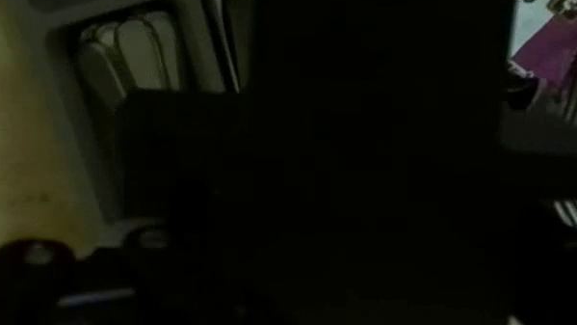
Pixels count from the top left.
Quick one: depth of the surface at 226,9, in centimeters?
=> 30
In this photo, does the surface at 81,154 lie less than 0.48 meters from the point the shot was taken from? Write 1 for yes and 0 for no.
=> 1
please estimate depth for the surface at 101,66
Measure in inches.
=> 12
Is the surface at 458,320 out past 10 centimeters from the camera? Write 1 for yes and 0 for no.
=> 1
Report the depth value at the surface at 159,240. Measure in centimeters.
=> 12
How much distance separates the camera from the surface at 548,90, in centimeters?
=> 33
